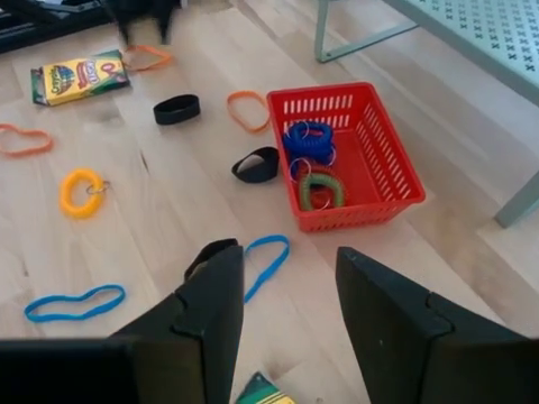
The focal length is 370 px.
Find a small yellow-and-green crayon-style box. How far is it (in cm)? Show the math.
Location: (76, 79)
Edge pixels: (33, 89), (123, 66)
Apparent span = sqrt((123 - 33)**2 + (89 - 66)**2) = 93 px
Actual span ~ 11.3 cm
Depth = focal length * actual span / apparent span = 370 * 11.3 / 93 = 45.0 cm
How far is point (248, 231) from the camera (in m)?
0.348
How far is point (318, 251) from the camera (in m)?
0.336
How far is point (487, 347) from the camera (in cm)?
4.8
